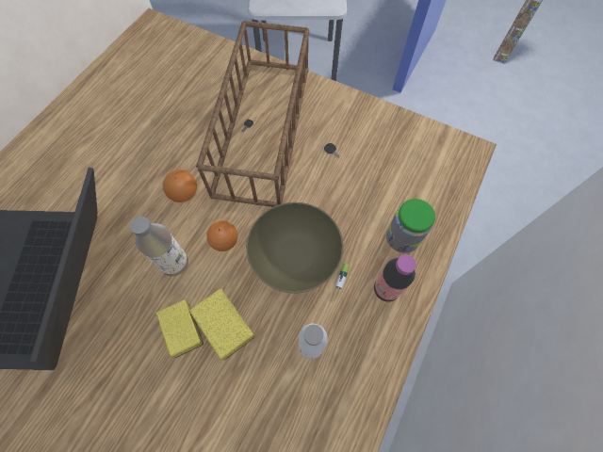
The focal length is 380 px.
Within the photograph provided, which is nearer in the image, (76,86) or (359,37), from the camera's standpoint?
(76,86)

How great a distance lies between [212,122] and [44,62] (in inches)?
18.46

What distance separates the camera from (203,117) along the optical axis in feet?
3.043

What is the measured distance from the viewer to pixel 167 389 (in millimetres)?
676

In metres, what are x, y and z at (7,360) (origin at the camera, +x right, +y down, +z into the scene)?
(-0.526, 0.240, 0.684)

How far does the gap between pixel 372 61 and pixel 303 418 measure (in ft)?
6.656

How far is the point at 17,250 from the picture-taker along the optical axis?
77.1cm

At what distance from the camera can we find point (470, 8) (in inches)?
93.65

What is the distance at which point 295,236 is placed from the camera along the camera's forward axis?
0.793m

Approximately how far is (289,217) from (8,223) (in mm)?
584

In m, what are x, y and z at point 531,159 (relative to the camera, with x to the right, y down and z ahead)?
(1.151, -0.332, 1.913)

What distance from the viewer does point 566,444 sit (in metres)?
0.545

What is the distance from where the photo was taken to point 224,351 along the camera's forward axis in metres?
0.672

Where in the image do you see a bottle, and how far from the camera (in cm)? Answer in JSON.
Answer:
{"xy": [159, 247], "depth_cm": 64.4}

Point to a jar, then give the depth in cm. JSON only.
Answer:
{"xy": [410, 225], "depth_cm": 68.4}

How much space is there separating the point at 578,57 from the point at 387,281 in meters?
2.375

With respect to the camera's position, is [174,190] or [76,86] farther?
[76,86]

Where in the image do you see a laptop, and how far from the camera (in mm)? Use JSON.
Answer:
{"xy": [35, 275], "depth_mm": 748}

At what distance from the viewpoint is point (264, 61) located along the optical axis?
0.986 metres

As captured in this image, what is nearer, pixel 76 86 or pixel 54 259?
pixel 54 259
